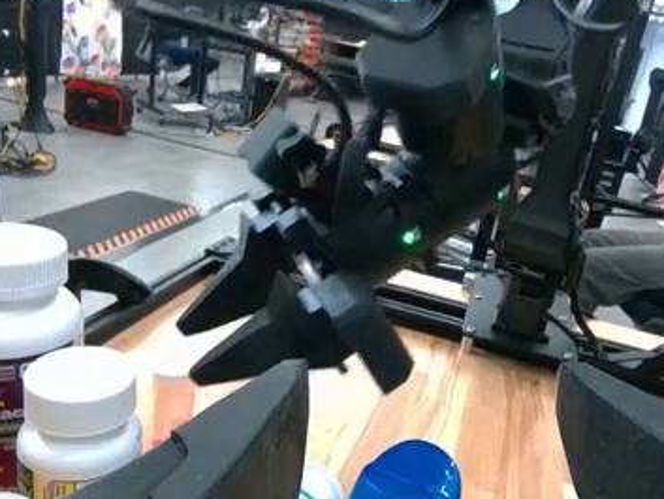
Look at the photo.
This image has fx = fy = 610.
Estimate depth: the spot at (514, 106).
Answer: ~306 millimeters
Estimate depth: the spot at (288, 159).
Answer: ~308 millimeters
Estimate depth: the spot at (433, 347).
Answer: ~629 millimeters
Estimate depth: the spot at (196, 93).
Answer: ~5459 millimeters
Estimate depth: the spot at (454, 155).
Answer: ~287 millimeters
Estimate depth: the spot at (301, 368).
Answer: ~102 millimeters
